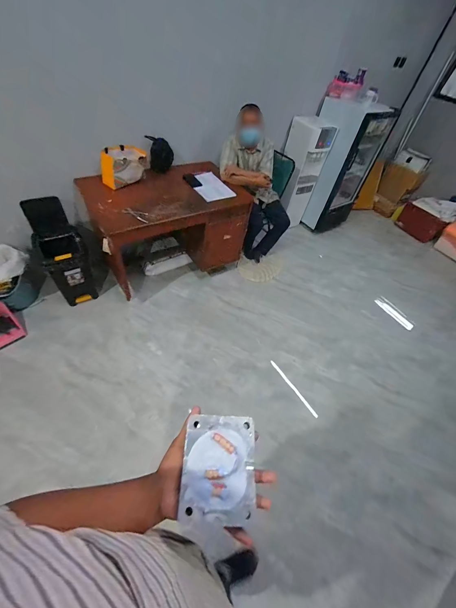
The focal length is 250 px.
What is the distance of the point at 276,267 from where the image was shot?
2397 mm

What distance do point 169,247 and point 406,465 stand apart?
221.5 centimetres

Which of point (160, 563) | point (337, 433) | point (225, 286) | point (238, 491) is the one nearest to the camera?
point (160, 563)

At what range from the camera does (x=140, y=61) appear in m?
1.429

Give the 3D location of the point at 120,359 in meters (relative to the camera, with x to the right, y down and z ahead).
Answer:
(-0.695, 0.360, 1.637)

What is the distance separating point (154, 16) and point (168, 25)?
10.0 cm

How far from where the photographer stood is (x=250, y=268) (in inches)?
91.69

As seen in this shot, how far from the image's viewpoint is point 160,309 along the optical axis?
6.563 feet

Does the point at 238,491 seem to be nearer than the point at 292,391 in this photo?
Yes

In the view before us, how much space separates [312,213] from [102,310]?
2244 mm

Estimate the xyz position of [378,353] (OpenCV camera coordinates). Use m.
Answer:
(1.122, 0.366, 1.885)

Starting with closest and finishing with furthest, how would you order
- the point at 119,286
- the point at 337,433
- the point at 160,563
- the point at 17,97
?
the point at 160,563 < the point at 17,97 < the point at 337,433 < the point at 119,286

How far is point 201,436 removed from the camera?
40.0 cm

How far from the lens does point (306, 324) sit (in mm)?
2015

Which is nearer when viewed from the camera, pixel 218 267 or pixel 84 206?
pixel 84 206

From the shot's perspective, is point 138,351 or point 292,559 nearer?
point 292,559

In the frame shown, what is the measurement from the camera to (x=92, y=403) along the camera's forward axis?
1491 millimetres

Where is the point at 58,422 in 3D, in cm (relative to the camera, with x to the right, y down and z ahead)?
(-93.4, 65.1, 139.2)

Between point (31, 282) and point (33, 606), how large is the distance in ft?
6.393

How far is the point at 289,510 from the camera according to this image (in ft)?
4.306

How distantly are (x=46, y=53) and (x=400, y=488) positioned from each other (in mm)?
2766

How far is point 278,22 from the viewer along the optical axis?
1752 millimetres

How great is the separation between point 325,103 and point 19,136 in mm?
2275
